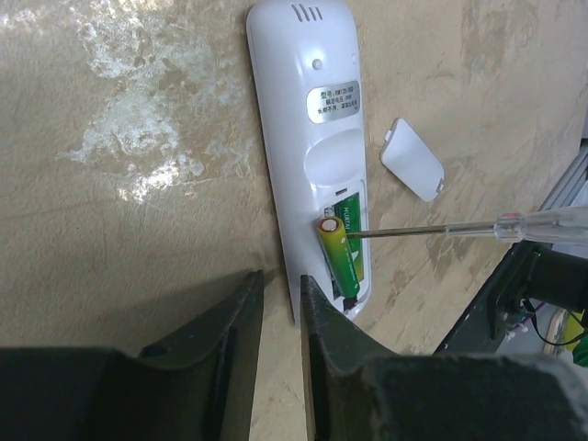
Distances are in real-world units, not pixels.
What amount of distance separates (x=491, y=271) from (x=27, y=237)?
400 mm

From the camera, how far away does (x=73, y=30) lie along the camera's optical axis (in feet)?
0.293

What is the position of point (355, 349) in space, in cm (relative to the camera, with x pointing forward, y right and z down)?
(7.5, 1.2, 2.7)

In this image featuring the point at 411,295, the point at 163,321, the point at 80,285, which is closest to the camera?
the point at 80,285

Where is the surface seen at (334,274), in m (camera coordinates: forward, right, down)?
(0.150, 0.015, 0.021)

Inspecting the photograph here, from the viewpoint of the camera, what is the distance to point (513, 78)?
0.295 metres

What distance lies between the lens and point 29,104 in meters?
0.087

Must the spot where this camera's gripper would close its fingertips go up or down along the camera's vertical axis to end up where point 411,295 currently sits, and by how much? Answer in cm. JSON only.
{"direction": "down", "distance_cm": 2.8}

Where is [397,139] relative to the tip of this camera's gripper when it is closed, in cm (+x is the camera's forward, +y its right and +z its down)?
(4.6, 6.1, -7.0)

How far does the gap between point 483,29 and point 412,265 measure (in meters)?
0.166

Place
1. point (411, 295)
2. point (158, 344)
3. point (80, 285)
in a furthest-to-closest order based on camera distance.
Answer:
point (411, 295)
point (80, 285)
point (158, 344)

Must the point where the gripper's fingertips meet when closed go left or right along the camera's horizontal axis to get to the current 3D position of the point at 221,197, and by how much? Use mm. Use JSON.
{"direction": "left", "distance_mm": 20}

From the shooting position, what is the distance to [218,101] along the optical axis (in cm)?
12.1

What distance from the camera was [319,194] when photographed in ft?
0.445

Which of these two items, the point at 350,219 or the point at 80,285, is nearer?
the point at 80,285

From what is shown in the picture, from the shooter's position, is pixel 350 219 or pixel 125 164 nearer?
pixel 125 164

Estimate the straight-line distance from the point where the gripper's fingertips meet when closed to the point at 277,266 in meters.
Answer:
0.012

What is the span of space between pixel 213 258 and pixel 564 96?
47.3cm

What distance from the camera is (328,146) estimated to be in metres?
0.131

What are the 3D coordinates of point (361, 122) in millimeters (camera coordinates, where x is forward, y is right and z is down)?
(140, 24, -40)

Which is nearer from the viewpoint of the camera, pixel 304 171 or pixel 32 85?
pixel 32 85

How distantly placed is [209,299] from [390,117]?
5.15 inches

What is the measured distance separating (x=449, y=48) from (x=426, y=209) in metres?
0.101

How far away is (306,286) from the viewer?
0.425ft

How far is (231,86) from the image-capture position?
0.404ft

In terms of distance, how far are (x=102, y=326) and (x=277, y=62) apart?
10.0 cm

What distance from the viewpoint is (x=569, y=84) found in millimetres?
416
